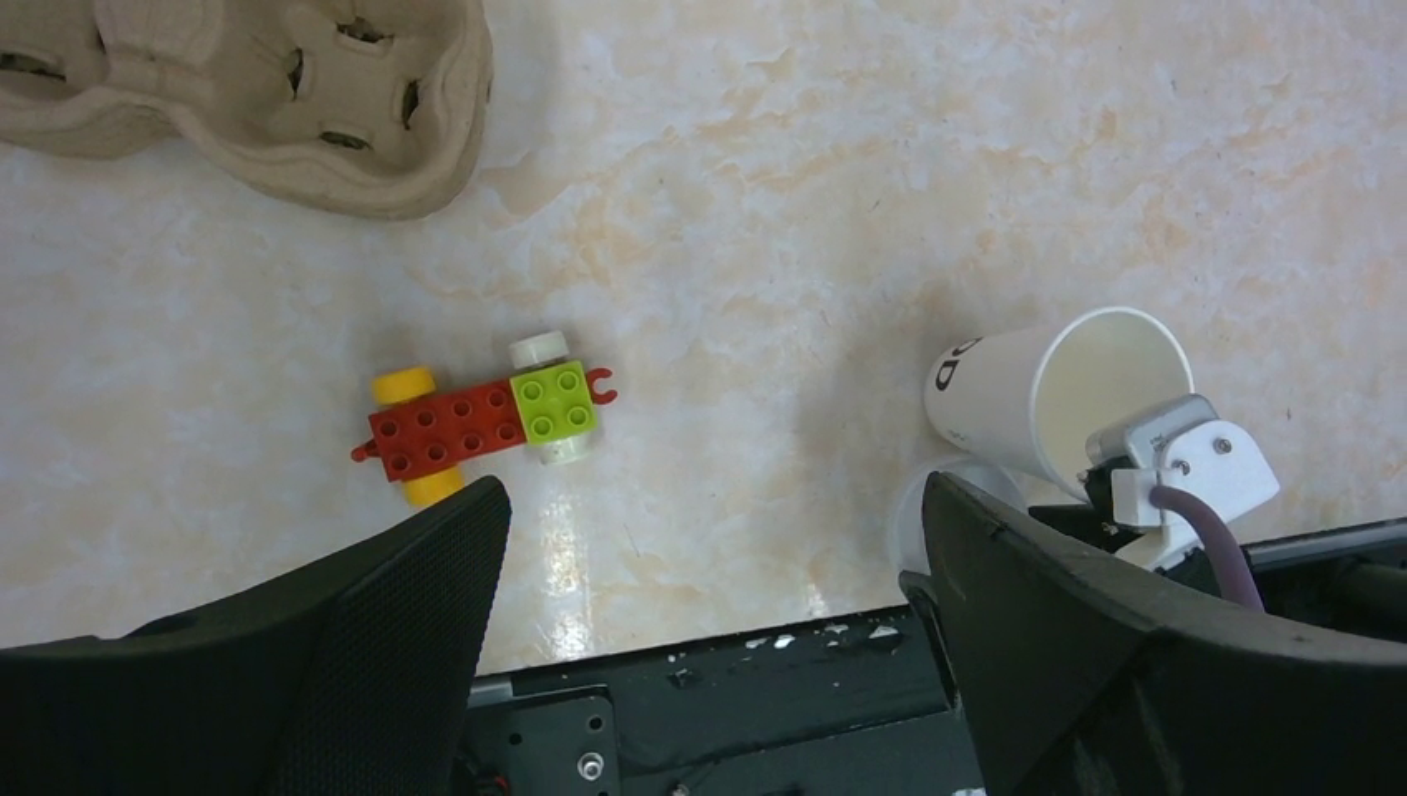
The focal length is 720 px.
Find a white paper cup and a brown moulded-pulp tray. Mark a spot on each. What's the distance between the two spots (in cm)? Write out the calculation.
White paper cup: at (1027, 388), depth ≈ 30.8 cm
Brown moulded-pulp tray: at (324, 92), depth ≈ 29.6 cm
Offset in the image plane ≈ 32.2 cm
Depth offset = 30.8 - 29.6 = 1.2 cm
Distance = √(offset in the image plane² + depth offset²) = √(32.2² + 1.2²) = 32.2 cm
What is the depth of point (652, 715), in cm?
38.2
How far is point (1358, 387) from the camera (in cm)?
50.0
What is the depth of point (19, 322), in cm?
30.4
